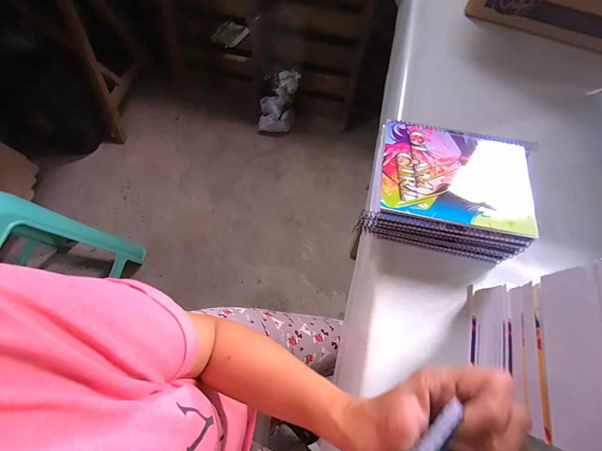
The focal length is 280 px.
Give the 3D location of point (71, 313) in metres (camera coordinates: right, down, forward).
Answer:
(-0.137, 0.052, 0.167)

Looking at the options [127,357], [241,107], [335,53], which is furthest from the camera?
[241,107]

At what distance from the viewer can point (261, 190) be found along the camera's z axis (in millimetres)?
1337

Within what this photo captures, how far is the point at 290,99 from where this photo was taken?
138.3 cm

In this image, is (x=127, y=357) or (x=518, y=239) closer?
(x=127, y=357)

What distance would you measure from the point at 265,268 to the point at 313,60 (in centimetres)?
95.6

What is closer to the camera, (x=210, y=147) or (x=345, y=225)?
(x=345, y=225)

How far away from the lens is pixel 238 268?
119.0cm

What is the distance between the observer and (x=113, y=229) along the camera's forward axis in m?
1.226

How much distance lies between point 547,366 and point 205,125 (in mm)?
1493

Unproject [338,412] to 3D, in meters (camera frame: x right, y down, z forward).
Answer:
(0.028, 0.140, 0.209)

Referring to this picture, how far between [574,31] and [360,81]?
2.881ft

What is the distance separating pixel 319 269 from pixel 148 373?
1.024 meters

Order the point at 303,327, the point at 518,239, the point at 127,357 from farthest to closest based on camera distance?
the point at 303,327 > the point at 518,239 > the point at 127,357

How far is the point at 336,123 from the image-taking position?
55.61 inches

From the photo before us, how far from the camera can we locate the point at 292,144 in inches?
54.79

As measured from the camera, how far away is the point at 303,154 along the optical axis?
4.514ft

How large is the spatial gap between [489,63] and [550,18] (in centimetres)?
14.0

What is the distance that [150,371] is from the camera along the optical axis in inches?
8.30

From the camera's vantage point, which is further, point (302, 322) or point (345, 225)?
point (345, 225)

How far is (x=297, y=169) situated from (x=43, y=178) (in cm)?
108.7

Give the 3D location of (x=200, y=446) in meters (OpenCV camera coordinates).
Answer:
(-0.080, 0.175, 0.221)

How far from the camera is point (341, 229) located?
1261mm
